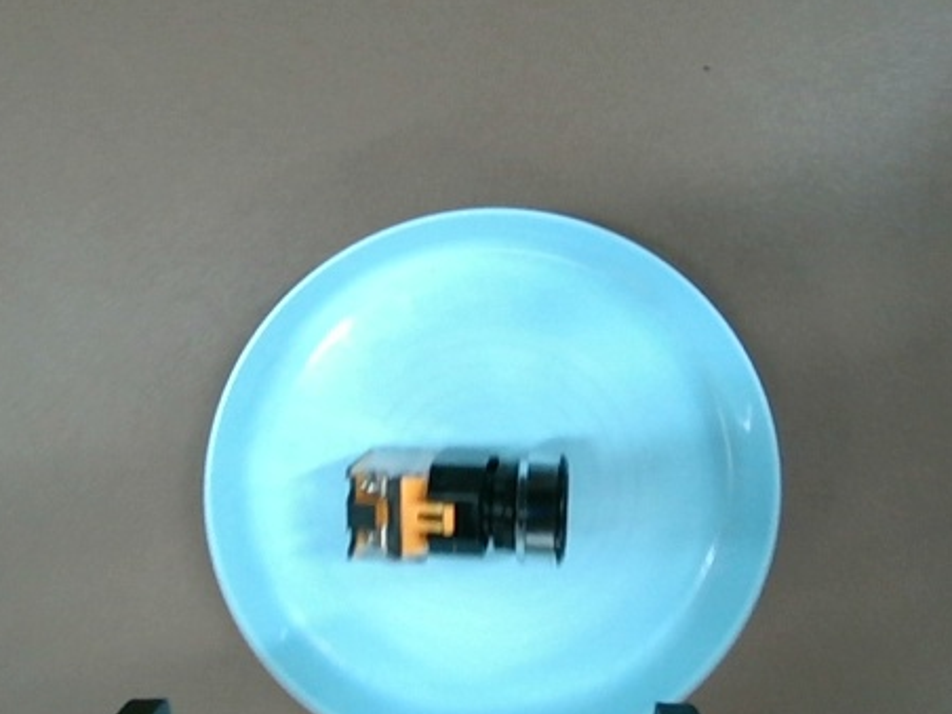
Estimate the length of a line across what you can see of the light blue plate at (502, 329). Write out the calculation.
Real size ≈ 18.7 cm
Opposite edges: (205, 489), (778, 489)
Apparent size = 778 - 205 = 573 px
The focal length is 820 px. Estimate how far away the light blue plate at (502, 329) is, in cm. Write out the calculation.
Depth = focal length × real size / apparent size = 820 × 18.7 / 573 = 26.8 cm
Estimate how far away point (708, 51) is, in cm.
26.0
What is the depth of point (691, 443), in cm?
27.2
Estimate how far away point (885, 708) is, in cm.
30.1
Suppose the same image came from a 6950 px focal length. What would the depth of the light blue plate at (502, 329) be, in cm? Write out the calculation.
Depth = focal length × real size / apparent size = 6950 × 18.7 / 573 = 226.8 cm
